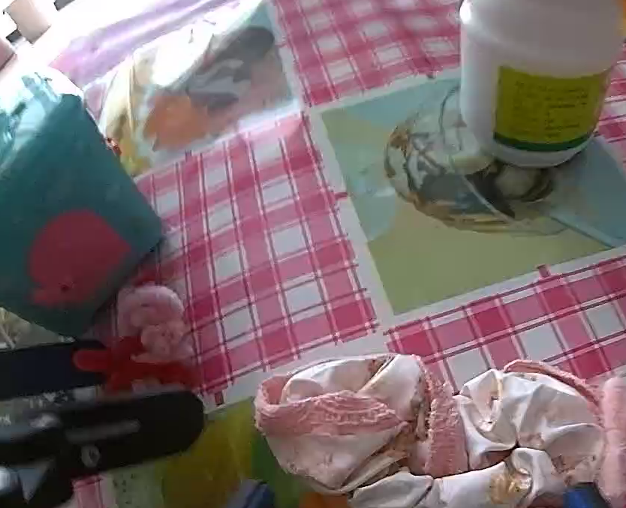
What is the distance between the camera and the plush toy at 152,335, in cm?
15.0
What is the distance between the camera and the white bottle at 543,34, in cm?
11.9
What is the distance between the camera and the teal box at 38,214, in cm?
13.9
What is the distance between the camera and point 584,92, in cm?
13.3
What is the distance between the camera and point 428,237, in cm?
16.7
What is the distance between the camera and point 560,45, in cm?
11.9
